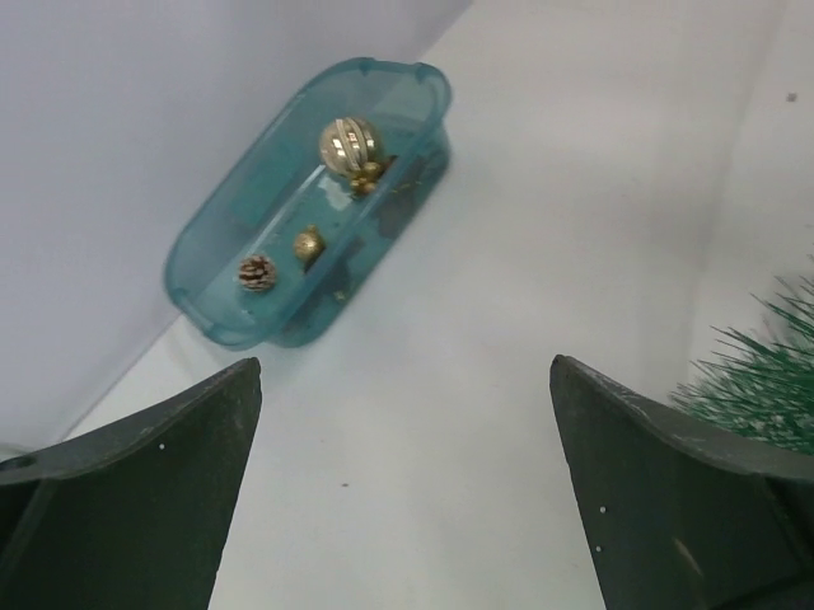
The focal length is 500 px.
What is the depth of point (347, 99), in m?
0.641
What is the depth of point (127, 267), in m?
0.619
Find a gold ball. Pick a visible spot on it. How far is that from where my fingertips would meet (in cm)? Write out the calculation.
Where the fingertips would meet: pixel (405, 368), depth: about 14.9 cm
Gold ball: pixel (349, 140), depth: about 56.8 cm
Forward = object depth - fingertip depth = 56.8 - 14.9 = 41.9 cm
Right of the fingertips: about -6.9 cm
Down from the fingertips: about -21.1 cm
Distance = sqrt(forward^2 + right^2 + down^2) = sqrt(41.9^2 + (-6.9)^2 + (-21.1)^2) = 47.4 cm
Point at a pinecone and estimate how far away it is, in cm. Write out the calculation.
Location: (258, 272)
Edges: (239, 273), (276, 273)
Apparent size = 276 - 239 = 37 px
Physical size: about 4.2 cm
Distance from the camera = focal length * physical size / apparent size = 500 * 4.2 / 37 = 56.8 cm
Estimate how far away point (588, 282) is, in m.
0.420
